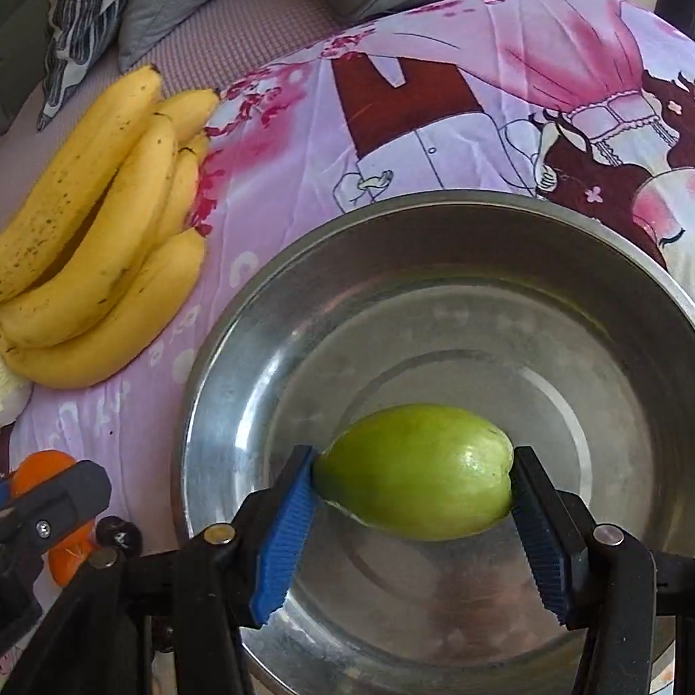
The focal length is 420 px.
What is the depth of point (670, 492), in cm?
14.7
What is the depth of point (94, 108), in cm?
13.9
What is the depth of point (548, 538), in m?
0.075
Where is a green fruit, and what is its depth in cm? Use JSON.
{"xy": [414, 470], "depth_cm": 9.6}
